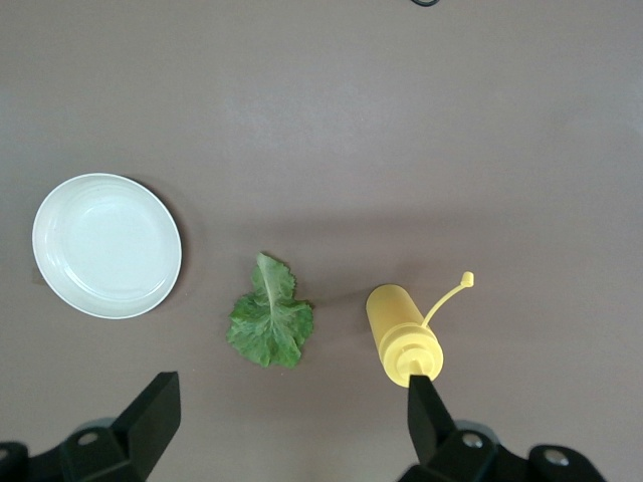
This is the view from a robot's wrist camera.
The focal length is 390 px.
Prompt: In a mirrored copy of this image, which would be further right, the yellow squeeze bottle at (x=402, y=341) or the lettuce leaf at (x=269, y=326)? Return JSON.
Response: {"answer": "the lettuce leaf"}

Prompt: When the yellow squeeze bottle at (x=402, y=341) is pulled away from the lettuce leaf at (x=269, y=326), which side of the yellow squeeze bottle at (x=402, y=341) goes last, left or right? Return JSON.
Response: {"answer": "left"}

